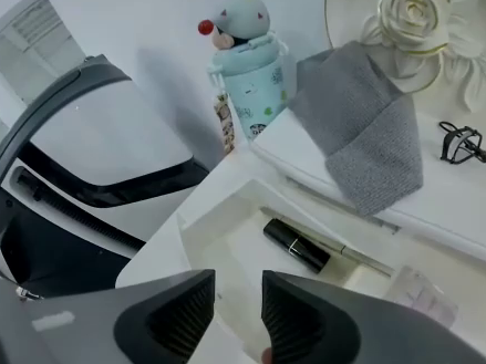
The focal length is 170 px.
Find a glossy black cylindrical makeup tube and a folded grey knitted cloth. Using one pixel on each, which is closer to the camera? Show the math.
Glossy black cylindrical makeup tube: pixel (296, 245), depth: about 16.1 cm
Folded grey knitted cloth: pixel (361, 134), depth: about 10.7 cm
Compare the depths: 10.7 < 16.1
Answer: folded grey knitted cloth
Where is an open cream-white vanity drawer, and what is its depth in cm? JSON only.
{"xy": [217, 210], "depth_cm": 18.3}
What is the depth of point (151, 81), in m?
0.536
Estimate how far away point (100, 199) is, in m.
0.309
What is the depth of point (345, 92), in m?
0.119
